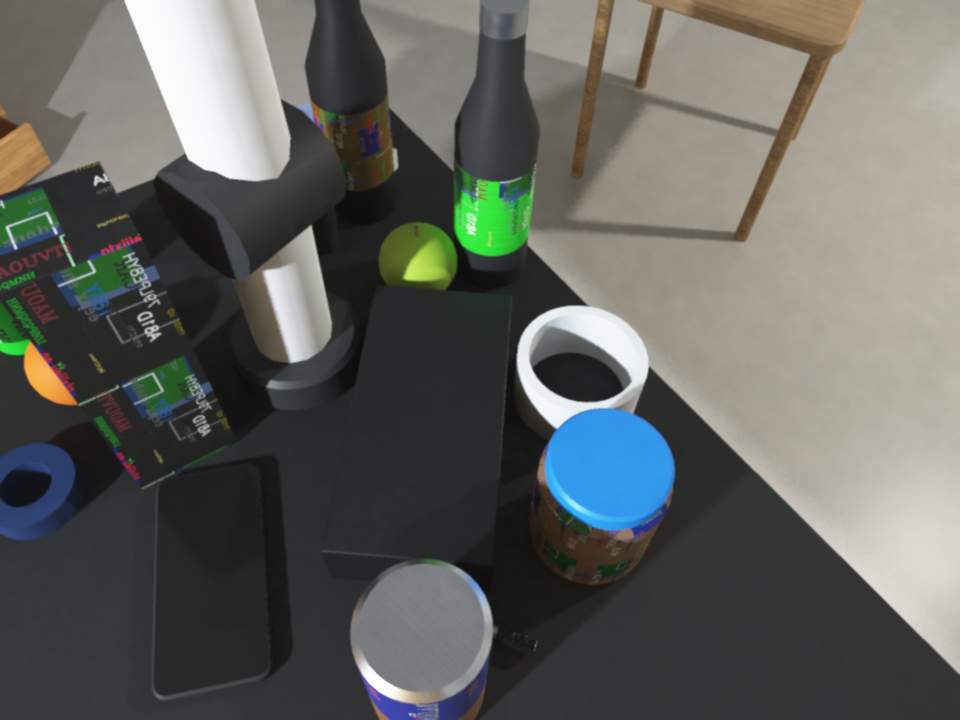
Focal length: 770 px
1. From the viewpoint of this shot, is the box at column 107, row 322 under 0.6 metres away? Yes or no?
yes
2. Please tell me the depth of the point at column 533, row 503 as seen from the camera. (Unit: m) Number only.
0.476
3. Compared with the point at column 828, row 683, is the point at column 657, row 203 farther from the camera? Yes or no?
yes
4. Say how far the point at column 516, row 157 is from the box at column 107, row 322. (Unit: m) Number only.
0.278
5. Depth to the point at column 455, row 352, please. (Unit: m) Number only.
0.536
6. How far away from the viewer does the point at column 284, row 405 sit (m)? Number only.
0.549
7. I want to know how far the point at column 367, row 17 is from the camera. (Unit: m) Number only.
2.046
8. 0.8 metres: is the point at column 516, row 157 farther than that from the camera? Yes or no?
no
